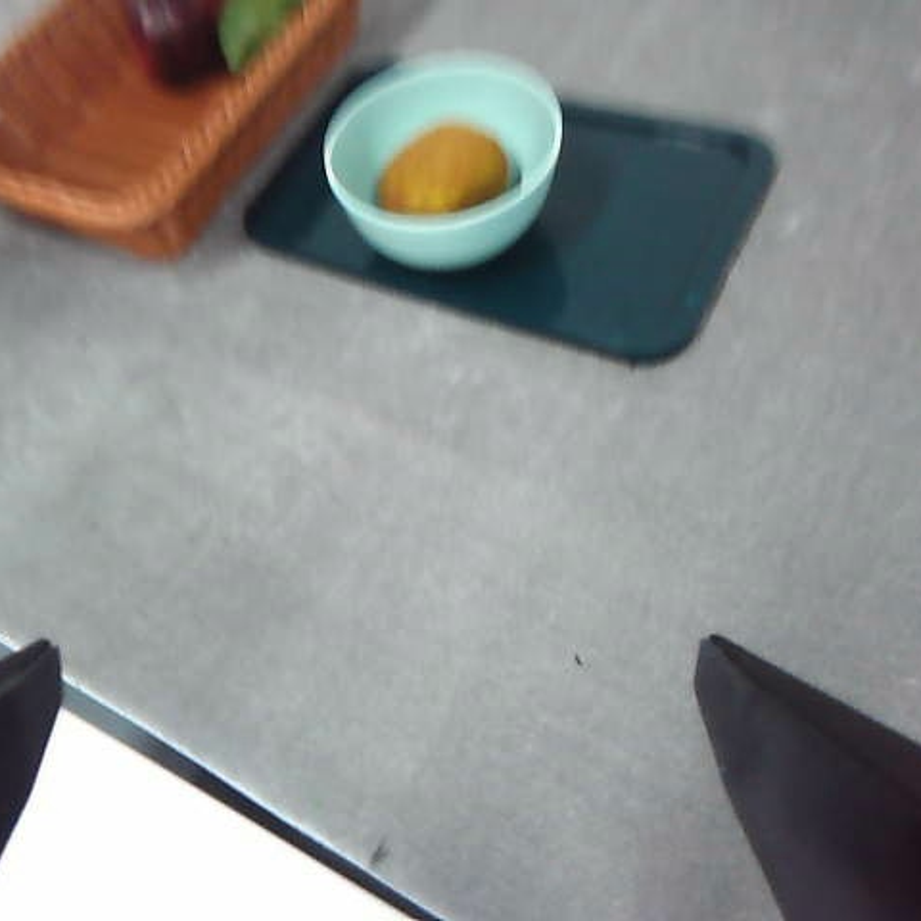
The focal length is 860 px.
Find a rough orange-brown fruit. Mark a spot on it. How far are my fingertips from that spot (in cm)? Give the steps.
Where the fingertips would meet: at (384, 665), depth ≈ 12.3 cm
Rough orange-brown fruit: at (444, 169), depth ≈ 43.9 cm
Ahead = object depth - fingertip depth = 43.9 - 12.3 = 31.6 cm
Right of the fingertips ≈ 3.3 cm
Down from the fingertips ≈ -17.6 cm
Straight-line distance = √(ahead² + right² + down²) = √(31.6² + 3.3² + (-17.6)²) = 36.3 cm
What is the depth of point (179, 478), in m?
0.430
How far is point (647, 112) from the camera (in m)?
0.501
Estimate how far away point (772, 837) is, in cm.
10.3
